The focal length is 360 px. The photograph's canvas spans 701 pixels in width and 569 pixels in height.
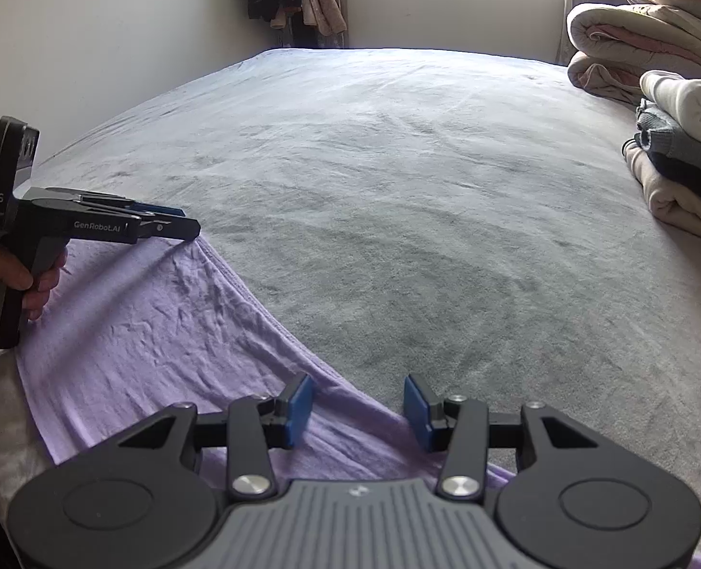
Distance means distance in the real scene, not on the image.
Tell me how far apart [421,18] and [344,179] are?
2.453 meters

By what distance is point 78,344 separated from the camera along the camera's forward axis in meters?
0.198

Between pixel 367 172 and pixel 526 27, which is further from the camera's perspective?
pixel 526 27

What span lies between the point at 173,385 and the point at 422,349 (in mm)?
136

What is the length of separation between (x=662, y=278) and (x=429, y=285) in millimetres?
191

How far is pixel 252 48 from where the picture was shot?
2173 millimetres

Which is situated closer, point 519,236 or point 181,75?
point 519,236

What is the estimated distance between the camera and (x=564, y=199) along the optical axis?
0.282 meters

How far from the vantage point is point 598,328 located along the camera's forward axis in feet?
0.561

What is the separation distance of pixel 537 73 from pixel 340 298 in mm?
1052

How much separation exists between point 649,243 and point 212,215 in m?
0.396

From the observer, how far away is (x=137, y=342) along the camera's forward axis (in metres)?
0.198

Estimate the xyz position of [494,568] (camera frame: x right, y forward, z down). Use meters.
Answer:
(0.020, 0.034, 0.039)

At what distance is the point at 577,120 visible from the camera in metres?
0.462

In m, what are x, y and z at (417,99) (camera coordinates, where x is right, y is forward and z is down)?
(0.115, 0.558, -0.325)

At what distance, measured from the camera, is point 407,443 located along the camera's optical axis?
0.454 ft

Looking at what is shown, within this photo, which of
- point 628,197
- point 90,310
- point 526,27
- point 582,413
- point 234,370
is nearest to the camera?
point 582,413

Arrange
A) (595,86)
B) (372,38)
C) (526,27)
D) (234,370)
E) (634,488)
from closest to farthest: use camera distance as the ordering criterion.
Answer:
(634,488) → (234,370) → (595,86) → (526,27) → (372,38)

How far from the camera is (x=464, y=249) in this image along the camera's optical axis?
0.776 ft

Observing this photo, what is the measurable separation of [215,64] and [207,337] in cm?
248.1

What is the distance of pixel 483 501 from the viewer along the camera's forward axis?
0.169 ft

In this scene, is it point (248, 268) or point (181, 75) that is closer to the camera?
point (248, 268)

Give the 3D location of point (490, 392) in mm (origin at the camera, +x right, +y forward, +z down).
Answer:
(67, 156, 51)
